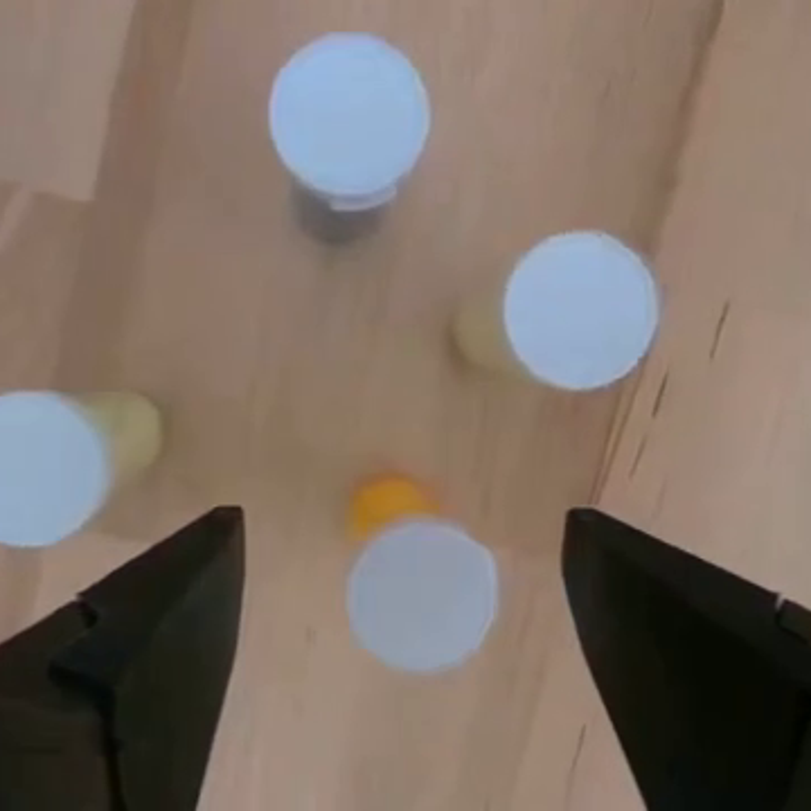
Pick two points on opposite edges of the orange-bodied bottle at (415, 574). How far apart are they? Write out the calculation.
Actual size ≈ 2.5 cm
Edge pixels: (350, 574), (496, 574)
Size in the image = 496 - 350 = 146 px
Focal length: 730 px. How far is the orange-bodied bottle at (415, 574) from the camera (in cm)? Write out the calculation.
Depth = focal length * actual size / size in the image = 730 * 2.5 / 146 = 12.5 cm
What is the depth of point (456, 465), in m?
0.186
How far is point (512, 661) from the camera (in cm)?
19.0
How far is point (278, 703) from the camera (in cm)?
18.9
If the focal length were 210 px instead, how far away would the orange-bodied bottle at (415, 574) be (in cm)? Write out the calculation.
Depth = focal length * actual size / size in the image = 210 * 2.5 / 146 = 3.6 cm
